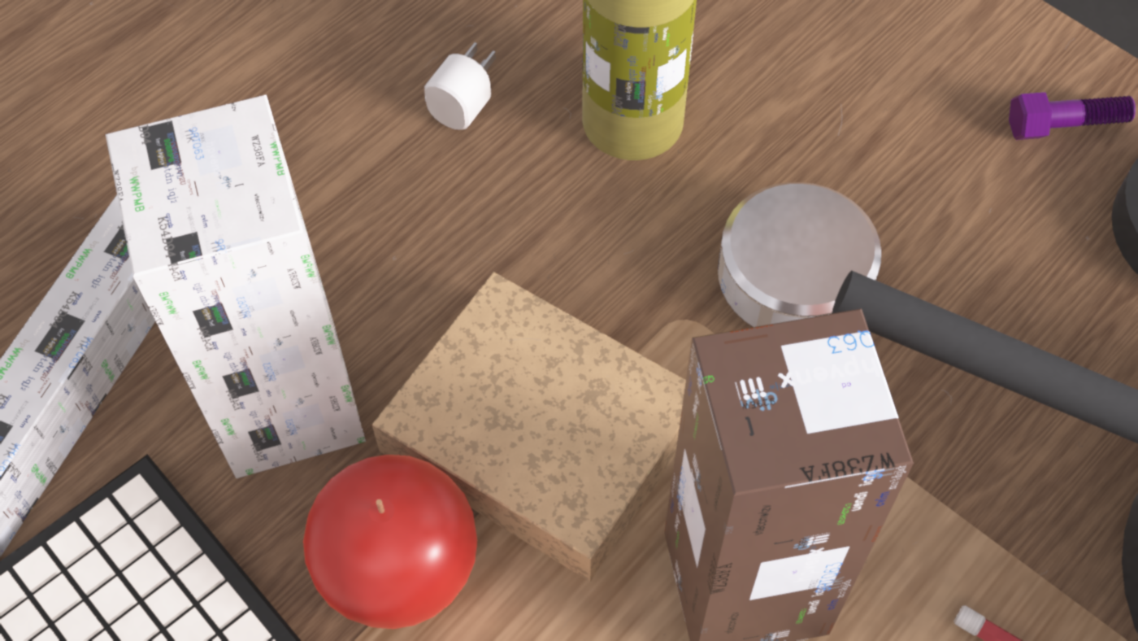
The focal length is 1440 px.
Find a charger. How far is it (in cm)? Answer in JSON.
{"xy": [459, 89], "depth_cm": 82.2}
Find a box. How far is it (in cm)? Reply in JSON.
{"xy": [780, 477], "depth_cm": 52.0}
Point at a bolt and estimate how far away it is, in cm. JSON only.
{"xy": [1065, 113], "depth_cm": 83.2}
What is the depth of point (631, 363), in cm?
73.6
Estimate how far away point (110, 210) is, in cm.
77.0
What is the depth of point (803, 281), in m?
0.758
